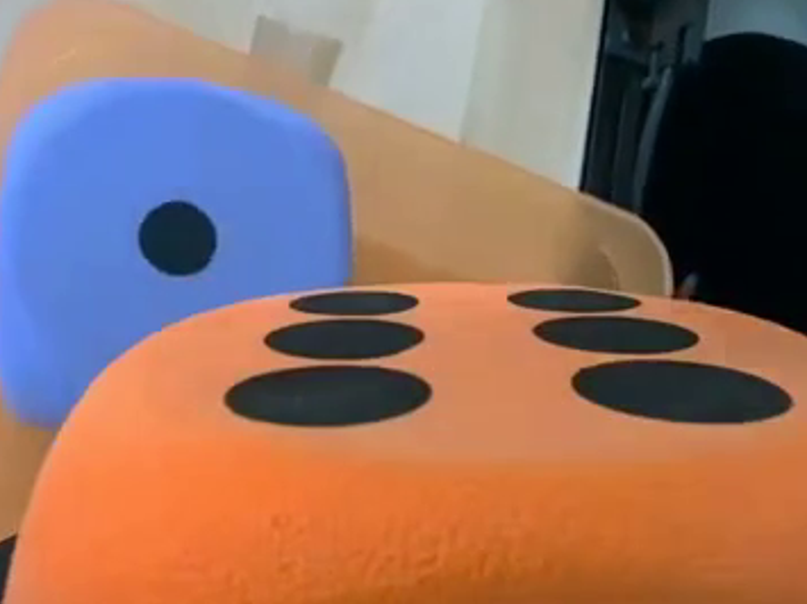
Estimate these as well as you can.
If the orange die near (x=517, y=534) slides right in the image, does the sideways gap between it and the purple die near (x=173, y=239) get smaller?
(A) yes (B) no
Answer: B
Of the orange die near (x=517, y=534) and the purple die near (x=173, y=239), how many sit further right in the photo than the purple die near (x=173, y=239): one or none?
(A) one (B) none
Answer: A
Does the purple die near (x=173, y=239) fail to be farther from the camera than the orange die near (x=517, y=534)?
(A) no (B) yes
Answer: A
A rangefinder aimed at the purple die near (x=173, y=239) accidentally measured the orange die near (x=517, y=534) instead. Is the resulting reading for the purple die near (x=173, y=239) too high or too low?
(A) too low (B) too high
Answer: A
